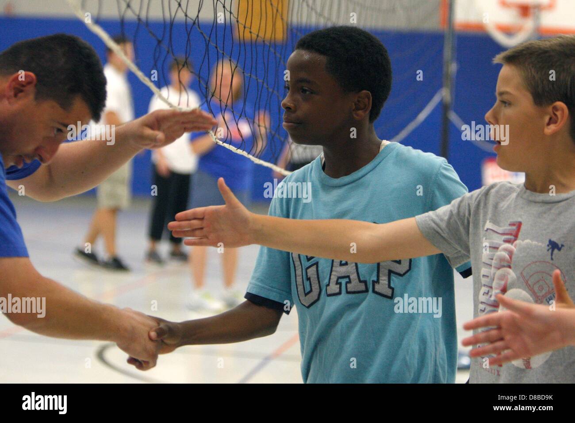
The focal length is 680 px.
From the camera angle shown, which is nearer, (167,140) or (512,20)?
(167,140)

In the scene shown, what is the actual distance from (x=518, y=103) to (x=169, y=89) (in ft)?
24.1

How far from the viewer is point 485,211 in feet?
5.26

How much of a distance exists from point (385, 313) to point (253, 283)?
392 mm

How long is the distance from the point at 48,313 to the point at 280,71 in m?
7.05

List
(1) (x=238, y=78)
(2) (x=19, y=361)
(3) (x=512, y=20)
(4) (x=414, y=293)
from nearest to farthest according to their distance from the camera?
(4) (x=414, y=293) → (2) (x=19, y=361) → (1) (x=238, y=78) → (3) (x=512, y=20)

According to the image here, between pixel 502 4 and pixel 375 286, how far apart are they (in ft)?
30.0

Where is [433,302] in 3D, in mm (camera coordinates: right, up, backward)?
(382, -238, -1791)

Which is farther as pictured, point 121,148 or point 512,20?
point 512,20

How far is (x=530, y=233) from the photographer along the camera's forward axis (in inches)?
58.8

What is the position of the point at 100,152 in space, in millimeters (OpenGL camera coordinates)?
(-611, 192, -2238)

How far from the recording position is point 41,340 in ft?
16.0

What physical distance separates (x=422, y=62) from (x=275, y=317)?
8.79m

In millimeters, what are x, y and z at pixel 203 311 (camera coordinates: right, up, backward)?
(-686, -819, -5602)

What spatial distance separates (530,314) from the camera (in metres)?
1.24

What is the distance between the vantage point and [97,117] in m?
1.88

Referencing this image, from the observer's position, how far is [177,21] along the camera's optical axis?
1162cm

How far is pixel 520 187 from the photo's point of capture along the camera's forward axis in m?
1.58

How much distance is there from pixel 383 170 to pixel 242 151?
501mm

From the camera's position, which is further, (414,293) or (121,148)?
(121,148)

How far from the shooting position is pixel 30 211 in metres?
11.1

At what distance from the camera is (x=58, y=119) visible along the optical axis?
1.74m

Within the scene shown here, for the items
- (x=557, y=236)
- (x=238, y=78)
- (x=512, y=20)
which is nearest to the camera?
(x=557, y=236)
